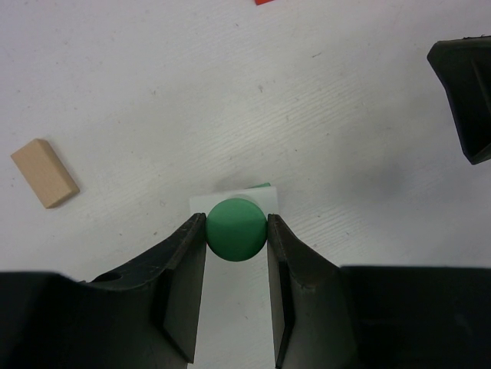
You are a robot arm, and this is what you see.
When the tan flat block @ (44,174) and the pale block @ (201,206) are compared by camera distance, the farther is the tan flat block.
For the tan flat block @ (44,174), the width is 3 cm.
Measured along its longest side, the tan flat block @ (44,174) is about 6 cm.
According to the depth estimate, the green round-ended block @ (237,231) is 13 cm from the camera.
